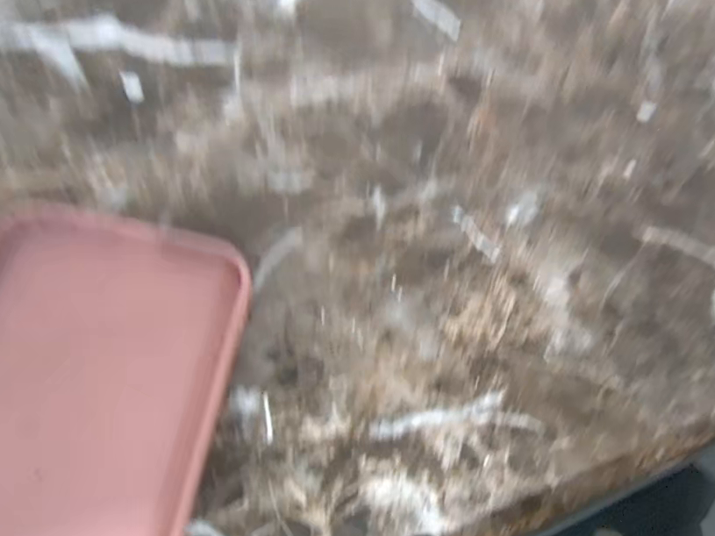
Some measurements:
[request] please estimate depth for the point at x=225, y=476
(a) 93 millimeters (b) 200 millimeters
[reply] (b) 200 millimeters
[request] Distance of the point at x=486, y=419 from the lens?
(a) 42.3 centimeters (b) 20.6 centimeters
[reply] (b) 20.6 centimeters
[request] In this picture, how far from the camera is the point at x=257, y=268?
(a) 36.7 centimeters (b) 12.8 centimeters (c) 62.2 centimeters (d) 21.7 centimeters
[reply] (d) 21.7 centimeters
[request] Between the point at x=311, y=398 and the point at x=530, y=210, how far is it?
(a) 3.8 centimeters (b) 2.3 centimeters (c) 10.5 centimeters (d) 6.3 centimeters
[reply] (c) 10.5 centimeters
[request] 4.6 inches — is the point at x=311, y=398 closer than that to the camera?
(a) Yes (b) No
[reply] (b) No
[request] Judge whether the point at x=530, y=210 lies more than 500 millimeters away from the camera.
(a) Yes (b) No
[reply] (b) No
